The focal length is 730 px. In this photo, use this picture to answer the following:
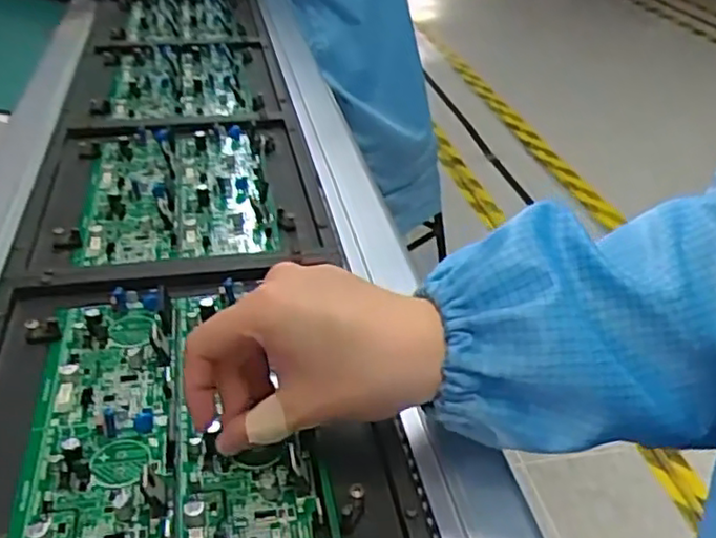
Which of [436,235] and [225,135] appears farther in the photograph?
[436,235]

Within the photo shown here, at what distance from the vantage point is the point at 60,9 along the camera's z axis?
1.032 metres

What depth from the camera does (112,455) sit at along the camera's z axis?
1.252 ft

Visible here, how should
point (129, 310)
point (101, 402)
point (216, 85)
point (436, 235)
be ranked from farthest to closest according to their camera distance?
point (436, 235)
point (216, 85)
point (129, 310)
point (101, 402)

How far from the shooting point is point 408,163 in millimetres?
1503

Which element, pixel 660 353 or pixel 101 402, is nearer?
pixel 660 353

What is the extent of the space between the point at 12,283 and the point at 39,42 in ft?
2.132

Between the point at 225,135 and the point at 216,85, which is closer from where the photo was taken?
the point at 225,135

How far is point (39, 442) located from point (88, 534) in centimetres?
7.0

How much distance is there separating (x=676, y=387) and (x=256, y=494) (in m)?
0.214

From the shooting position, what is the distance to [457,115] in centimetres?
249.1

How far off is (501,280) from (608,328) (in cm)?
6.4

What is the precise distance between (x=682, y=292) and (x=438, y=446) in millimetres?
148

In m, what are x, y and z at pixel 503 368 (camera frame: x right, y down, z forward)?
(0.065, 0.045, 0.329)

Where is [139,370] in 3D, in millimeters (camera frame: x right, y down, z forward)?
(-130, 60, 434)

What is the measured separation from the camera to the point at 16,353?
44.6 cm

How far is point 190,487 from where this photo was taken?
0.365m

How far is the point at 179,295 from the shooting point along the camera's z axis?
0.493 meters

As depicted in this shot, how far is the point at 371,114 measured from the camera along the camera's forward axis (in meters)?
1.383

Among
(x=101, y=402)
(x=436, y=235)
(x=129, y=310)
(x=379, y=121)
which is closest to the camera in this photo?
(x=101, y=402)

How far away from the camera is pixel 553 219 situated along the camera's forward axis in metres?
0.368

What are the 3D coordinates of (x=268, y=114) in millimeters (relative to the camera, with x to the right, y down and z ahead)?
(-93, -160, 758)

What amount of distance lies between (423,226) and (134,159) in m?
1.095
